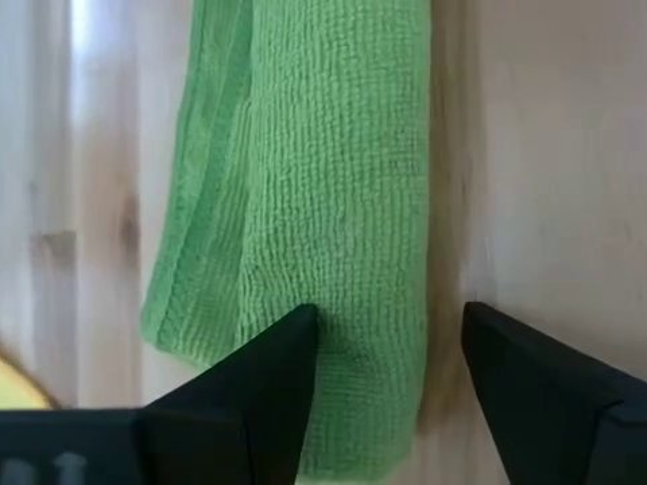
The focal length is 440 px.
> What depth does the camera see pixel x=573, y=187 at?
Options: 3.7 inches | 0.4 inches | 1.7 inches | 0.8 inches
3.7 inches
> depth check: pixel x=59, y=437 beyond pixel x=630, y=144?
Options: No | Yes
No
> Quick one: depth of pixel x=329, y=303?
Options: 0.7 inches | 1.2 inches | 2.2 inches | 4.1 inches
4.1 inches
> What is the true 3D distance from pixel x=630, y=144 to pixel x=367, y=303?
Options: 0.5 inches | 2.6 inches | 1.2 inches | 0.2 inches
2.6 inches
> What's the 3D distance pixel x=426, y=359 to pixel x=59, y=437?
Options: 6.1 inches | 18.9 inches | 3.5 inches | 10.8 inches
3.5 inches
